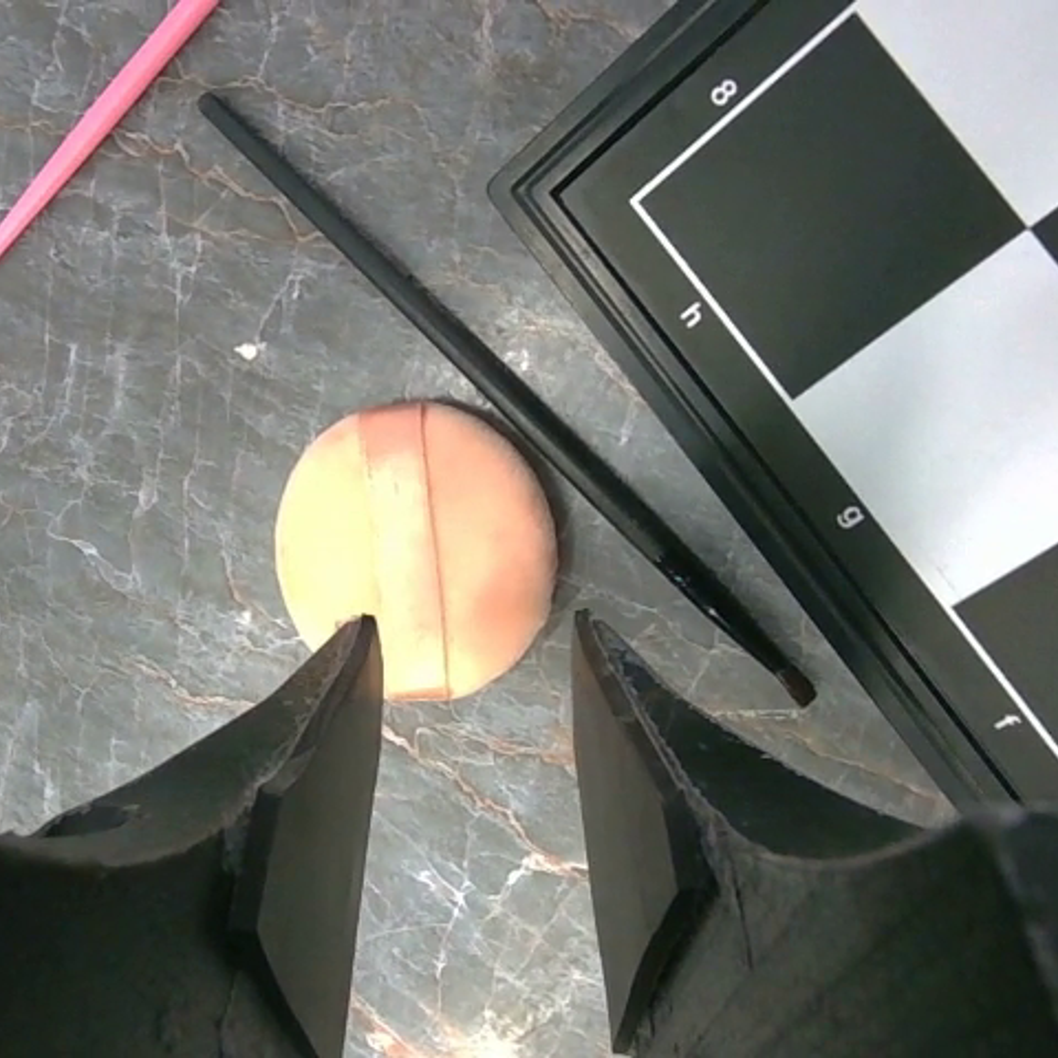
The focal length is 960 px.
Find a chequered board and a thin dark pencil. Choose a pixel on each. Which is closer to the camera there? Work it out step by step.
Chequered board: at (1056, 281), depth ≈ 11.8 cm
Thin dark pencil: at (499, 384), depth ≈ 18.0 cm
Depths: 11.8 < 18.0
Answer: chequered board
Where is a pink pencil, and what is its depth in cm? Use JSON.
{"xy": [102, 115], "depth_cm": 19.3}
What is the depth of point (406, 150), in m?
0.18
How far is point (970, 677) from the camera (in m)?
0.13
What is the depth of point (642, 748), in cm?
9.1
